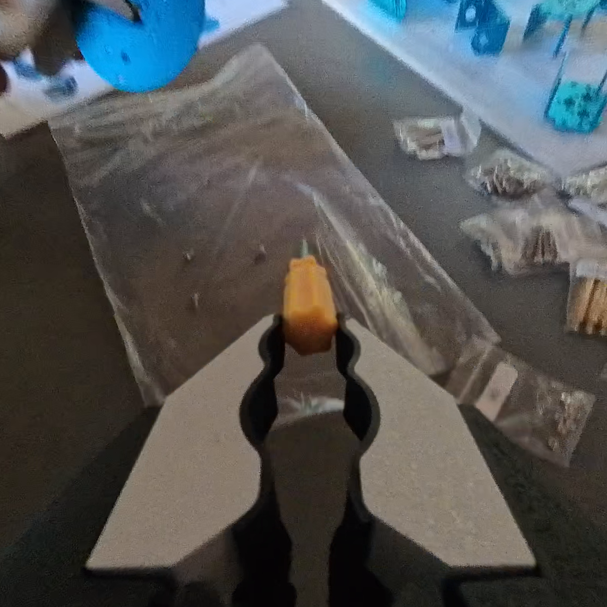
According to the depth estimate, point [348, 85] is 363 mm from the camera.
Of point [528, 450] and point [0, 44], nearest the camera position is point [528, 450].
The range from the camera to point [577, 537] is 61 mm.
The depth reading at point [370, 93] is 355 mm.
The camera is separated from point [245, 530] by 65 mm.
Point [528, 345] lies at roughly 210 mm from the camera.
